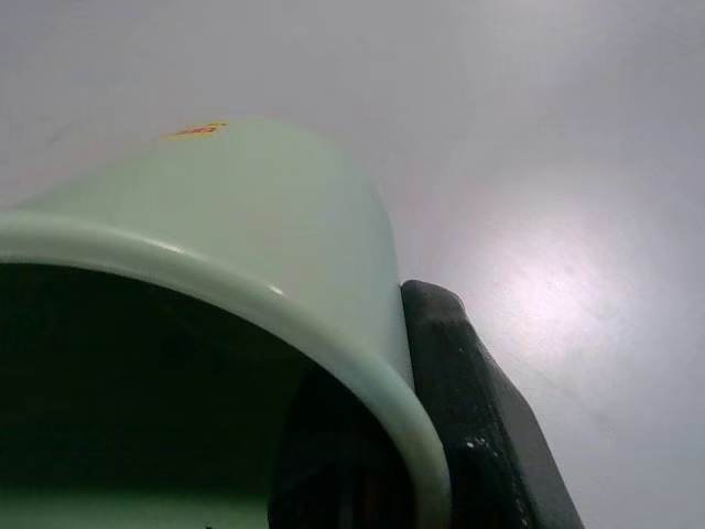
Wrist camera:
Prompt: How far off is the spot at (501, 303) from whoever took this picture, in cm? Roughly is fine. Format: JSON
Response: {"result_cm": 18}

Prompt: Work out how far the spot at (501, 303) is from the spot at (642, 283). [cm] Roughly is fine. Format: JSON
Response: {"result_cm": 5}

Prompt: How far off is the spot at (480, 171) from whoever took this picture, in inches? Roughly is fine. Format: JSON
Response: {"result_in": 8}

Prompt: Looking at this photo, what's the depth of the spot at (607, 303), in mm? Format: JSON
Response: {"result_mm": 169}

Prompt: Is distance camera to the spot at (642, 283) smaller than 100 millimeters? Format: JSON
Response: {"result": false}

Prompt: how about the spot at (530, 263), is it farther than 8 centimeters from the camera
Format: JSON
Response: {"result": true}

